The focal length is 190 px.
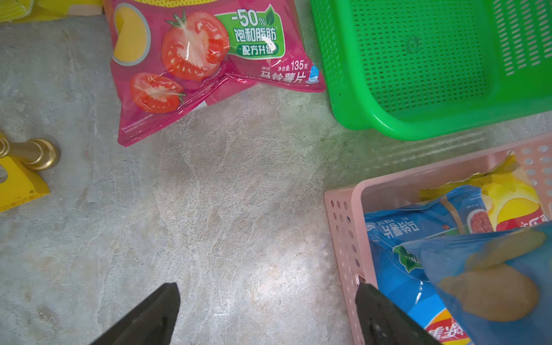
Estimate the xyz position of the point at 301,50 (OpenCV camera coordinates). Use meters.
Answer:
(0.029, -0.109, 0.174)

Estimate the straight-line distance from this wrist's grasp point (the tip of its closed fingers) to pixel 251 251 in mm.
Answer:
147

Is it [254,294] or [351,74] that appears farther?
[254,294]

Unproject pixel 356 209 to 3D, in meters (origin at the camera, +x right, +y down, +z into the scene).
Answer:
(0.084, 0.027, 0.184)

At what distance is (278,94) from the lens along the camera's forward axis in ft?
0.826

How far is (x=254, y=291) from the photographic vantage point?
23.6 centimetres

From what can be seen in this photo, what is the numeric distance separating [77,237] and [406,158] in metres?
0.427

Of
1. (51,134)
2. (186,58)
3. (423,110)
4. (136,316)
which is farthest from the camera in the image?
(423,110)

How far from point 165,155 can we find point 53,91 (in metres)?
0.127

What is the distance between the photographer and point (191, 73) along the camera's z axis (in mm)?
159

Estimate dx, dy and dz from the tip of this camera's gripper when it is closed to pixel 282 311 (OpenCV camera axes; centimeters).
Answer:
(1.6, 10.4, 14.6)

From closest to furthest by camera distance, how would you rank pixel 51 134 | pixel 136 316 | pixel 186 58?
pixel 136 316
pixel 186 58
pixel 51 134

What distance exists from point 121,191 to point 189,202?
0.238ft

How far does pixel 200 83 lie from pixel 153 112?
48mm

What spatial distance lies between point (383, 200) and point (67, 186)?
38.3 centimetres

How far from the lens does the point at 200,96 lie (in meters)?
0.184

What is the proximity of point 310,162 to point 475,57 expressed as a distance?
1.120 feet

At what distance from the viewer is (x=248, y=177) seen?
24.0cm

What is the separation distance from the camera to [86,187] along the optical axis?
0.207 metres

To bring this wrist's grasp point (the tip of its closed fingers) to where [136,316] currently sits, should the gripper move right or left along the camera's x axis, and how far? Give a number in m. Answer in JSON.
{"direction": "left", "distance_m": 0.048}

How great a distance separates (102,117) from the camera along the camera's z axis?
212 millimetres

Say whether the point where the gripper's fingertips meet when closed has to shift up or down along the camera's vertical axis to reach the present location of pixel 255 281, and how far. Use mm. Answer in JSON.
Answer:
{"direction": "down", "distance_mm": 66}

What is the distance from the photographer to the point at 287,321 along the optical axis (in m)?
0.242

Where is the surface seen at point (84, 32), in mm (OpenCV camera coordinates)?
(-204, -153, 212)

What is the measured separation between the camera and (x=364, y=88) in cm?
16.2

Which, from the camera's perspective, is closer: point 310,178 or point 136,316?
point 136,316

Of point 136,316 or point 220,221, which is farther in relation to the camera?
point 220,221
